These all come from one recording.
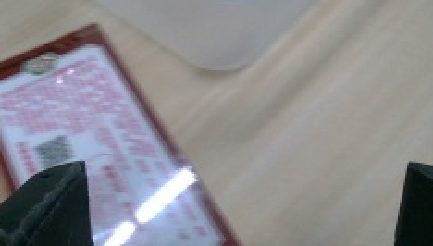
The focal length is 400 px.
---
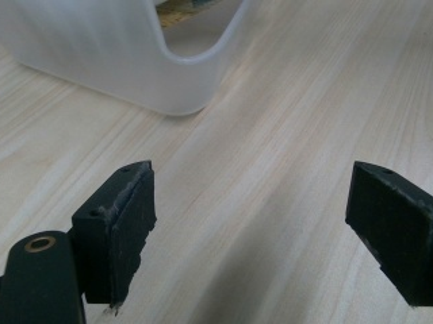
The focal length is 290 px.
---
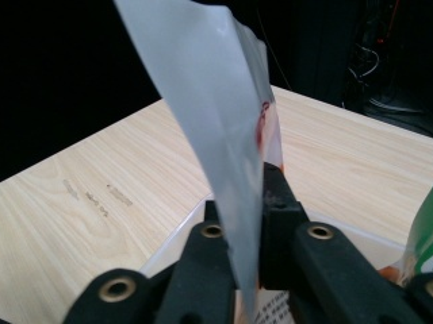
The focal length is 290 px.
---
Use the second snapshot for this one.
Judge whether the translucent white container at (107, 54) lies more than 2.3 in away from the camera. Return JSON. {"answer": true}
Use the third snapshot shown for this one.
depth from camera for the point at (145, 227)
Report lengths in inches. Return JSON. {"answer_in": 11.6}
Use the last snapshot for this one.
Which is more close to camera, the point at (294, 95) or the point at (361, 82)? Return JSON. {"answer": "point at (294, 95)"}
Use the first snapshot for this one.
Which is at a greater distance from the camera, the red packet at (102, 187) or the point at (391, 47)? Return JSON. {"answer": "point at (391, 47)"}
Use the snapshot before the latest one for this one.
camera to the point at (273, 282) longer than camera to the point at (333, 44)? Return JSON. {"answer": false}
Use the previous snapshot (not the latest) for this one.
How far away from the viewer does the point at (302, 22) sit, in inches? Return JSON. {"answer_in": 8.5}
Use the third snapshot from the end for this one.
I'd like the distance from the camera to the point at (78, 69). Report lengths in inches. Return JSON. {"answer_in": 6.8}
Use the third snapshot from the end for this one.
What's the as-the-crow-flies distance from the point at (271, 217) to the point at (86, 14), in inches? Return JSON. {"answer_in": 5.7}
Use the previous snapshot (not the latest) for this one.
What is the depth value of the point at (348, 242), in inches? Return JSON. {"answer_in": 5.6}
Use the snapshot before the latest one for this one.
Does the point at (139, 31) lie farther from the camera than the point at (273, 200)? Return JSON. {"answer": false}
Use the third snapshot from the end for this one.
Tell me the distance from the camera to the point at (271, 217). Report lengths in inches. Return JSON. {"answer_in": 6.1}
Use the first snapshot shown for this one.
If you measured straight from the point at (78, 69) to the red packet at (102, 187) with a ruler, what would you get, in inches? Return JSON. {"answer_in": 2.3}
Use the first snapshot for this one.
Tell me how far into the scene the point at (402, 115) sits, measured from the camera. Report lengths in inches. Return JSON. {"answer_in": 7.2}
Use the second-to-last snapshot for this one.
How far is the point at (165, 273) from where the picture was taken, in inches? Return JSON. {"answer_in": 5.2}
